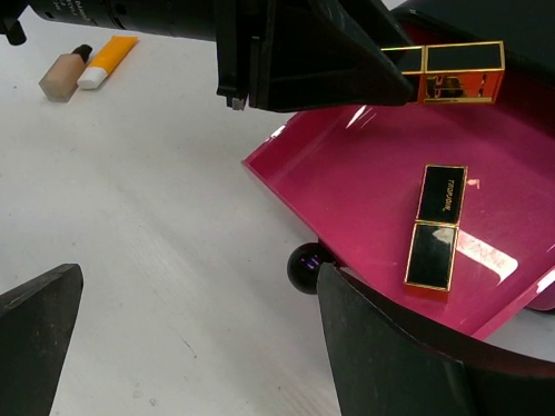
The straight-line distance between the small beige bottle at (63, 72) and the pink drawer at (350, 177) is 46.3 cm.
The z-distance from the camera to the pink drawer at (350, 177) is 28.4 cm.
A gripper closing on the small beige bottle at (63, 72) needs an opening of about 3.9 cm.
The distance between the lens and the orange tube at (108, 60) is 61.1 cm.
